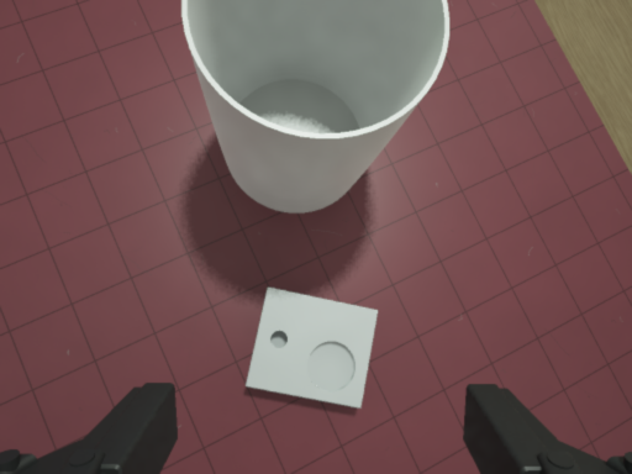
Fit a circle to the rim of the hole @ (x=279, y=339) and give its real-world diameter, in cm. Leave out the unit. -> 1
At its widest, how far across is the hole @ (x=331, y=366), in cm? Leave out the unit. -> 3
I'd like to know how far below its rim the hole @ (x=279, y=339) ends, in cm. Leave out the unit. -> 1
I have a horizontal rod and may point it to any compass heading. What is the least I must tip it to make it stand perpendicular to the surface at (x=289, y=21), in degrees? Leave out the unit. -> 1
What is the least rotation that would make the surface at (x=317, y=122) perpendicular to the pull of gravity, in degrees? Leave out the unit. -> 0
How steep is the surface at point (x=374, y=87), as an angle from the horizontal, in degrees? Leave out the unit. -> 89
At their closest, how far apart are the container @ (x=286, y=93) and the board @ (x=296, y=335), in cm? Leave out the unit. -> 5
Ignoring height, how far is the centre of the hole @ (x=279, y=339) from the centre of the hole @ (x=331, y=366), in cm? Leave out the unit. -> 3
